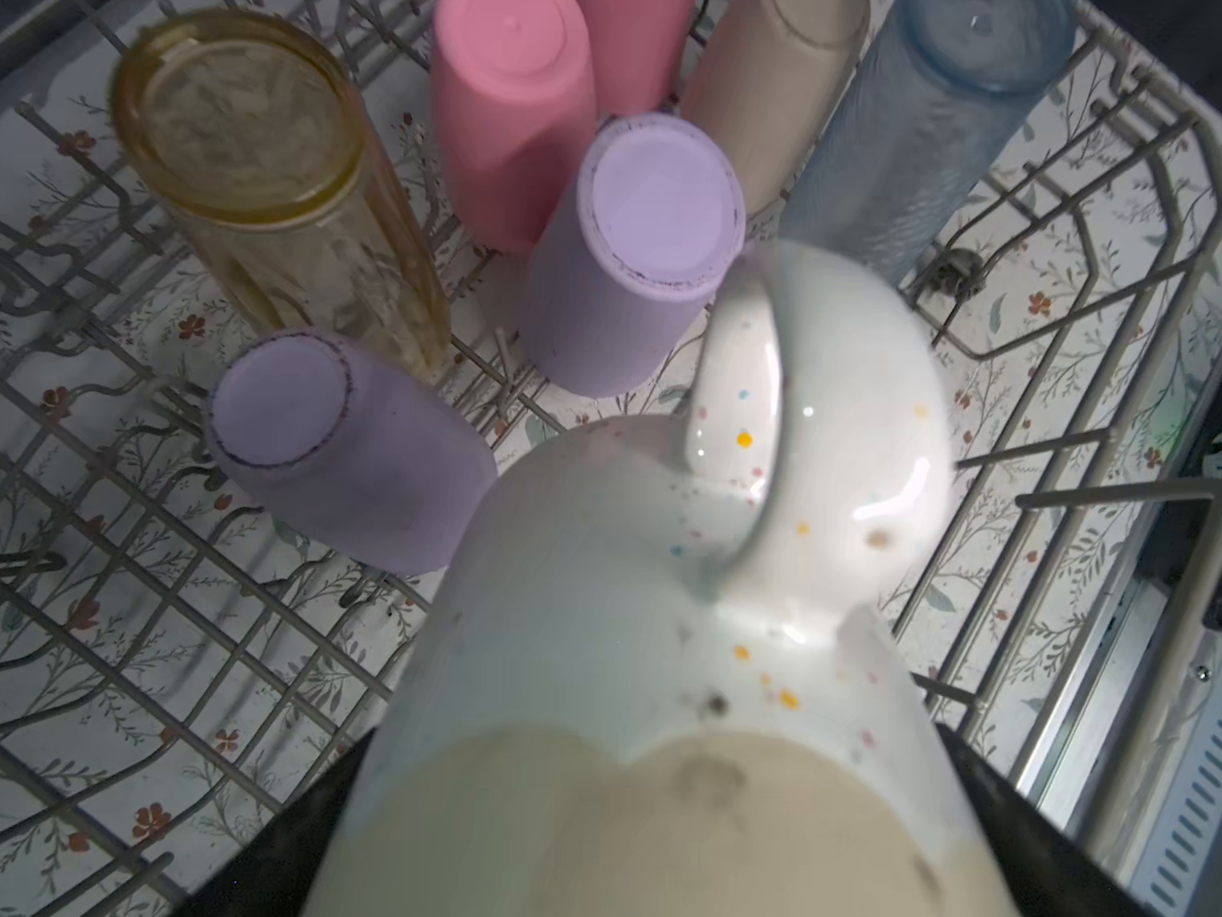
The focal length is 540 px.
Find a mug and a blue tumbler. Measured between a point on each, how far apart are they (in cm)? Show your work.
Mug: at (514, 107), depth ≈ 20.7 cm
Blue tumbler: at (974, 39), depth ≈ 19.8 cm
Offset in the image plane ≈ 17.2 cm
Depth offset = 20.7 − 19.8 = 0.9 cm
Straight-line distance = √(offset in the image plane² + depth offset²) = √(17.2² + 0.9²) = 17.2 cm
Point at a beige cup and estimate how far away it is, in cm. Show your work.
Position in the image: (782, 50)
Opposite edges: (710, 41), (833, 105)
Apparent span = √((833 − 710)² + (105 − 41)²) = 139 px
Real span ≈ 6.4 cm
Distance from the camera = focal length × real span / apparent span = 540 × 6.4 / 139 = 24.9 cm
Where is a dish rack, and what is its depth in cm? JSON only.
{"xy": [64, 505], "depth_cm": 28.6}
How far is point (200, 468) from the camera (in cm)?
29.9
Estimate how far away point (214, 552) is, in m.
0.273
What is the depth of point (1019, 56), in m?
0.198
